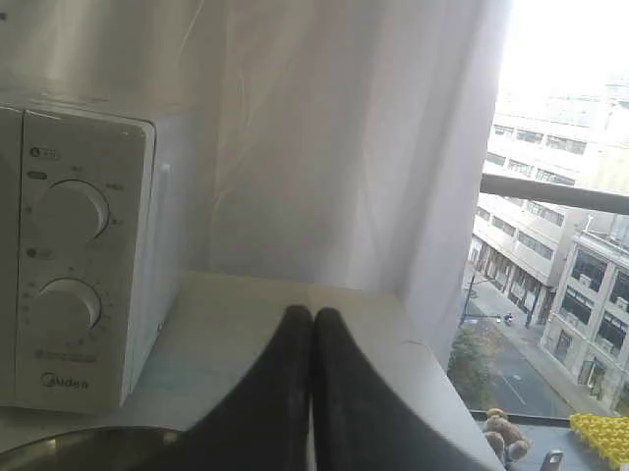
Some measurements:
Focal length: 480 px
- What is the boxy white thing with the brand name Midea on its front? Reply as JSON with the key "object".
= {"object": "microwave oven"}
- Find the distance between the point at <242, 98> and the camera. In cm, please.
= 77.5
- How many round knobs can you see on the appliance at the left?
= There are two round knobs on it.
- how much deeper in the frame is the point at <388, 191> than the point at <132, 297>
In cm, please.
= 45.7
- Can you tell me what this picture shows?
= A white microwave sits on a pale surface in front of a thin white curtain, with a dark gripper part in the foreground and a street with buildings visible through the window on the right.
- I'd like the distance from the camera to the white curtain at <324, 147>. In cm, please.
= 81.2
